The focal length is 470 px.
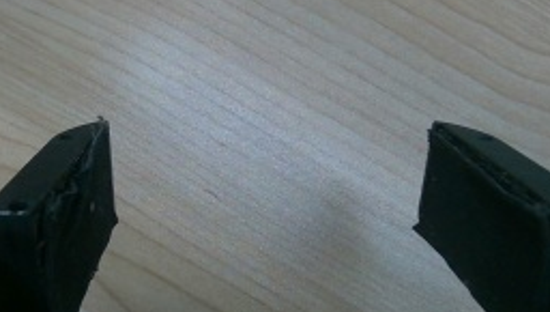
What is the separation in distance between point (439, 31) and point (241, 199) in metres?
0.084

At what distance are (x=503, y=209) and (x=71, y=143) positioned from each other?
0.243 ft

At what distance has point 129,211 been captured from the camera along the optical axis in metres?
0.133

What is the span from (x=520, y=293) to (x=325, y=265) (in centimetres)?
6.5

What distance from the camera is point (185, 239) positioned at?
133mm

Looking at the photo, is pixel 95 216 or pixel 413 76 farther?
pixel 413 76

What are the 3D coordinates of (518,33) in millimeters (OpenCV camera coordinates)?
(78, -40, 157)

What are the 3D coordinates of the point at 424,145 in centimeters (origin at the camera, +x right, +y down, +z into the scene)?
(4.4, -0.4, 14.6)

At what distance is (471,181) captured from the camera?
0.282 feet

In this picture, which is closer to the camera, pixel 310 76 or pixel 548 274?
pixel 548 274

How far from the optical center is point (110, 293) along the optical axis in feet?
0.421

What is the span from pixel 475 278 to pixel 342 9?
96 millimetres

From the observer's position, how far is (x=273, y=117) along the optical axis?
14.3 cm

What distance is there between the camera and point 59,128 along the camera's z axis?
136 mm

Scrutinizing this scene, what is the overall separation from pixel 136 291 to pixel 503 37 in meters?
0.138

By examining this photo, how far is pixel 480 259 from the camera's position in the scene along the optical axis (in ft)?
0.282

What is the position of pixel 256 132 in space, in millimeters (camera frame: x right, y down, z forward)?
(-6, -7, 142)

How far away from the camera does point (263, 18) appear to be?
0.489 ft

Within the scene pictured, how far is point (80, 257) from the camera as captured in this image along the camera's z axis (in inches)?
3.06

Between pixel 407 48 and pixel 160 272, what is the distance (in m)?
0.102

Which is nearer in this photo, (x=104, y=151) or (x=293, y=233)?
(x=104, y=151)
